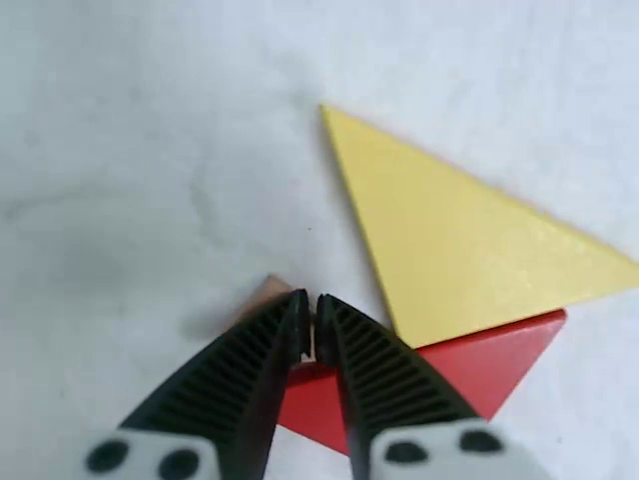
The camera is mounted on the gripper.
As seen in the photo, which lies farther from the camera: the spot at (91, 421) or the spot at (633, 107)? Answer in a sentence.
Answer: Comparing how far the spot at (91, 421) and the spot at (633, 107) are from the camera, the farther is the spot at (91, 421).
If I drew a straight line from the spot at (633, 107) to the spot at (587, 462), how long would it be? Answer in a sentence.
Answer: Taking depth into account, the spot at (633, 107) and the spot at (587, 462) are 102 mm apart.
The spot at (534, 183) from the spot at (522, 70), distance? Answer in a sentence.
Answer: In the real scene, the spot at (534, 183) and the spot at (522, 70) are separated by 26 mm, point to point.
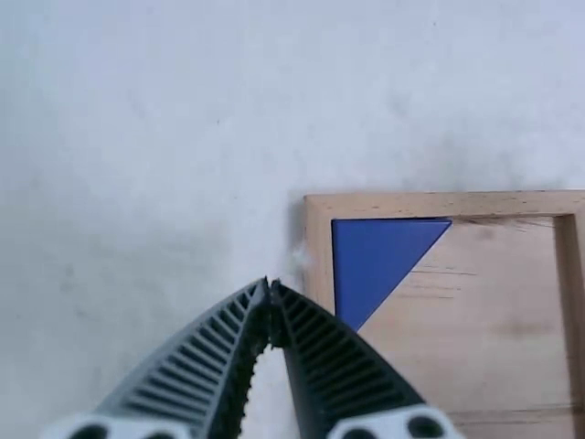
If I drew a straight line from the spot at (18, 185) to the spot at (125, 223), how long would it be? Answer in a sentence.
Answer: Taking depth into account, the spot at (18, 185) and the spot at (125, 223) are 38 mm apart.
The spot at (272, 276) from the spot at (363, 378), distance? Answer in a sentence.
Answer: In the real scene, the spot at (272, 276) and the spot at (363, 378) are separated by 63 mm, point to point.
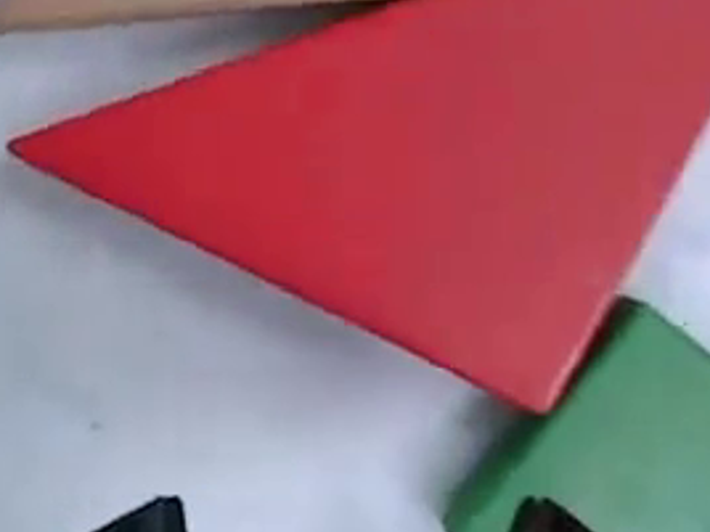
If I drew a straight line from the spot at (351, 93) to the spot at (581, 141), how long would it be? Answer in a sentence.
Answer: Taking depth into account, the spot at (351, 93) and the spot at (581, 141) are 25 mm apart.
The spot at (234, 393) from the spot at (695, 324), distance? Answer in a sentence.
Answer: In the real scene, the spot at (234, 393) and the spot at (695, 324) are separated by 54 mm, point to point.
